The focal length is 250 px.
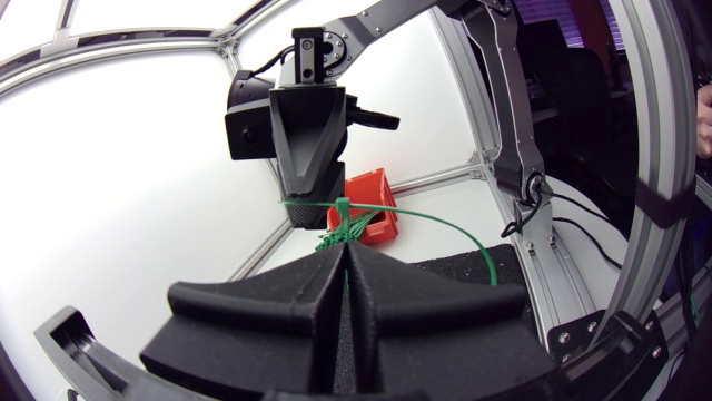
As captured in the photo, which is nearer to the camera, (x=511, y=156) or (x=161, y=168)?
(x=511, y=156)

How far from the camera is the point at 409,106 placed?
0.73m

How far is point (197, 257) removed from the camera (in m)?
0.58

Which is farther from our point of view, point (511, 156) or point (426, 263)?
point (426, 263)

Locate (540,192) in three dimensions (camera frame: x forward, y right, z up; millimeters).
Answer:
(286, 282, -15)

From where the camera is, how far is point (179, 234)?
551 mm

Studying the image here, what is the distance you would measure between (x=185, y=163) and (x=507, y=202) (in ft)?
2.71

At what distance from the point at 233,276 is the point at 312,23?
822 millimetres

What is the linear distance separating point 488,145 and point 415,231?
346 mm

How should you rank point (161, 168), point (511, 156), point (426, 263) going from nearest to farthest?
point (511, 156), point (426, 263), point (161, 168)

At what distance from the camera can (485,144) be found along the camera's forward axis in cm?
65.6

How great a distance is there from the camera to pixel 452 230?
1.721 feet

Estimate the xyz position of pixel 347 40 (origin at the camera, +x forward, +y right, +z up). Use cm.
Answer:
(23.5, 0.2, 14.8)

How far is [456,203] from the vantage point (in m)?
0.62

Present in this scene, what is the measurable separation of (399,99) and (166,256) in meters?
0.79

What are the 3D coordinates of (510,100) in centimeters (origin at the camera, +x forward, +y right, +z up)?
(27.2, 21.9, 10.8)

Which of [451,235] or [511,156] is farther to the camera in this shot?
[451,235]

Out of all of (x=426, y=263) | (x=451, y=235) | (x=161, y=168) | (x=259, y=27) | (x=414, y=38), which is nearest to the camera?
(x=426, y=263)

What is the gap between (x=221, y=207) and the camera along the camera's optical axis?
70.4 cm

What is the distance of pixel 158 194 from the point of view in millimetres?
521

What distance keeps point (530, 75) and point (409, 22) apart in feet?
4.19

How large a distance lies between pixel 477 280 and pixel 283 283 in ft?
1.29

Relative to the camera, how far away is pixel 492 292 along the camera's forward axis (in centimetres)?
4.0
